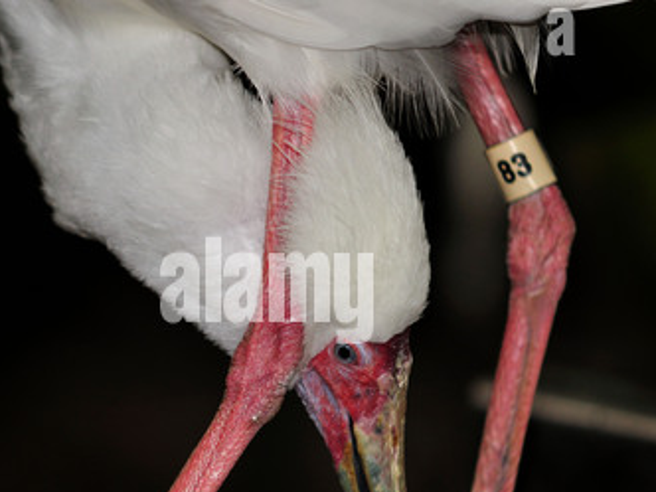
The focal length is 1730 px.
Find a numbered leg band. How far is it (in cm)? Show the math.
Pixel: (520, 166)
Opposite edges: (508, 139), (532, 192)
Size in the image = sqrt((532 - 508)**2 + (192 - 139)**2) = 58 px
Actual size ~ 2.2 cm
Distance from the camera = focal length * actual size / size in the image = 1730 * 2.2 / 58 = 65.6 cm
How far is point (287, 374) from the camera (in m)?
0.66
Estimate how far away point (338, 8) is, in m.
0.60
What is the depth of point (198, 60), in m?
0.69
